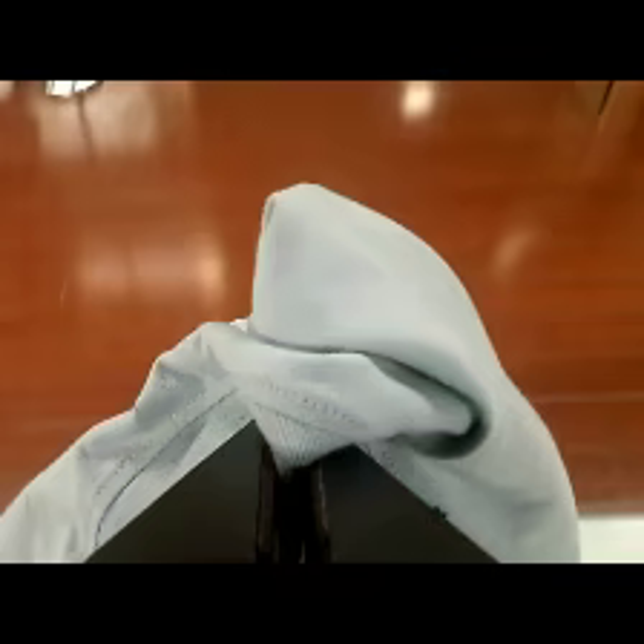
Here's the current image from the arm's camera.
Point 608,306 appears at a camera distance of 747 mm.
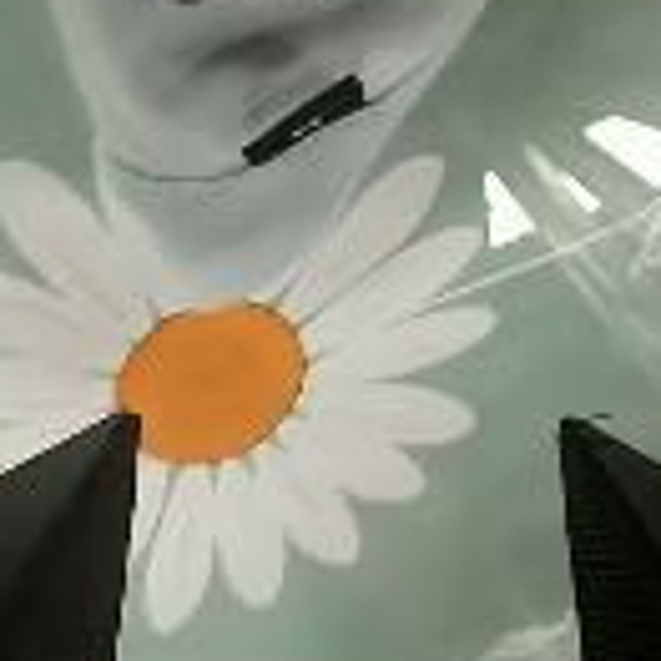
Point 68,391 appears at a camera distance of 234 mm.
